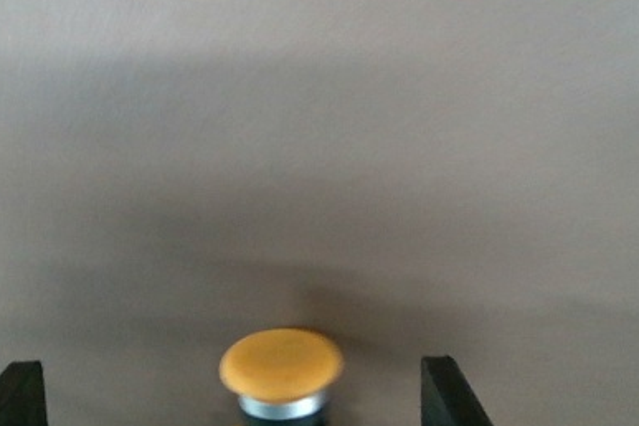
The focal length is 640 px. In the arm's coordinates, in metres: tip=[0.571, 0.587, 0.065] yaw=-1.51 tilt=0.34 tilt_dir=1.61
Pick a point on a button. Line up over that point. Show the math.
Button: pixel (283, 416)
Spot straight below the gripper: (304, 287)
Offset right in the picture ≈ 0.003 m
Offset up in the picture ≈ -0.028 m
Picture right, in the arm's axes = (cos(yaw), sin(yaw)) = (cos(-1.51), sin(-1.51)) = (0.061, -0.998)
Picture up, in the arm's axes = (-sin(yaw), cos(yaw)) = (0.998, 0.061)
Move = offset right × picture right + offset up × picture up = 0.003 × (0.061, -0.998) + (-0.028) × (0.998, 0.061) = (-0.028, -0.005) m
Goal = tip + move = (0.571, 0.587) + (-0.028, -0.005) = (0.543, 0.582) m
Distance to move = √((-0.028)² + (-0.005)²) = 0.028 m
Lined up to begin with (within 0.02 m)? 0.028 ≥ 0.02, so no
